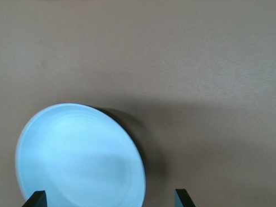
The left/right displacement of the blue plate at (80, 171) relative to the tool tip is 0.055 m left.
Moving straight along its axis, the tool tip reaches the level of the blue plate at (80, 171) after 0.155 m.
